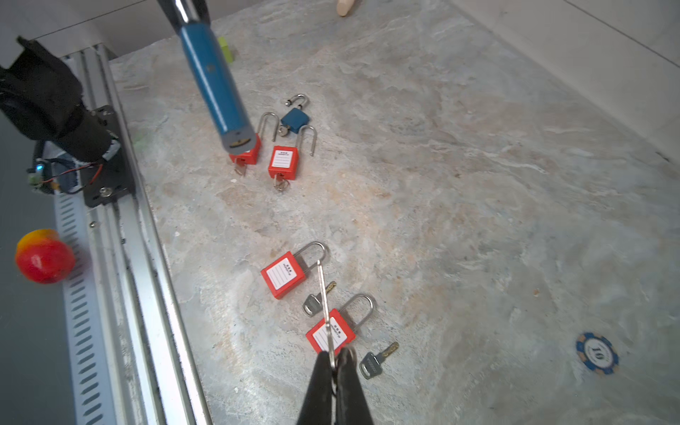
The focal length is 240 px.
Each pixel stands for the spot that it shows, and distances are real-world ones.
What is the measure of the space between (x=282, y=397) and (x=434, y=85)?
52.3 cm

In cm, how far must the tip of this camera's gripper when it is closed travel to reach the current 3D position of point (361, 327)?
21.3

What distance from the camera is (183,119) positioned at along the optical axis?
0.439m

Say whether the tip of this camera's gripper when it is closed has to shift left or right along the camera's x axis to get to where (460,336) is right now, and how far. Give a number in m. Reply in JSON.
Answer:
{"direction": "right", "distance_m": 0.160}

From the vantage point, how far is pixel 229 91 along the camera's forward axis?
95mm

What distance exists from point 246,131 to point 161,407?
328 mm

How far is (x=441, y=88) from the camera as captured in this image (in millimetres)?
438

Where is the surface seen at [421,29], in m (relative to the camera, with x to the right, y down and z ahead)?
(0.199, -0.393, 0.503)

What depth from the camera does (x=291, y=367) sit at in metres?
0.282

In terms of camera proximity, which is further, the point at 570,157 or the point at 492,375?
the point at 570,157

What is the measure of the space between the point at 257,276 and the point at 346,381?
0.268 metres

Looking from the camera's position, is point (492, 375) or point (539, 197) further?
point (539, 197)

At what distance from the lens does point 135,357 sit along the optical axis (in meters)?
0.292

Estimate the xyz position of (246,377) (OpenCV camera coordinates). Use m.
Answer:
(-0.095, 0.162, 0.280)

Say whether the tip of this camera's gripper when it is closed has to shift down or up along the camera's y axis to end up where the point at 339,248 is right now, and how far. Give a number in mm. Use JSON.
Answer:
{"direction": "up", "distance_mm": 25}

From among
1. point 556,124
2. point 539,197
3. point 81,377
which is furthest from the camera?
point 556,124

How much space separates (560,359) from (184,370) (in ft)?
1.436

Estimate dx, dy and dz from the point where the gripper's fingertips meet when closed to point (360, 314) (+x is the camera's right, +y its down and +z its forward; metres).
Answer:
(0.042, 0.050, 0.205)

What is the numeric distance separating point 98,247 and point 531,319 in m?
0.586

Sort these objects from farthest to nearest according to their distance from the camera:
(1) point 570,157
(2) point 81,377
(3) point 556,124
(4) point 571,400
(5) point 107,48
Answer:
(5) point 107,48
(3) point 556,124
(1) point 570,157
(2) point 81,377
(4) point 571,400

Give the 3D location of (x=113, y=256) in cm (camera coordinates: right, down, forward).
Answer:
(-30.6, 3.6, 34.1)

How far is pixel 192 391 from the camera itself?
0.277m

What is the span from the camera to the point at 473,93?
0.429 m

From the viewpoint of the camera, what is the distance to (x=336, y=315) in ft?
0.923

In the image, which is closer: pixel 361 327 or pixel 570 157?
pixel 361 327

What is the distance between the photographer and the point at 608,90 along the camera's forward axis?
407mm

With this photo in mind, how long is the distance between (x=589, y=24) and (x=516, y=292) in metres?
0.444
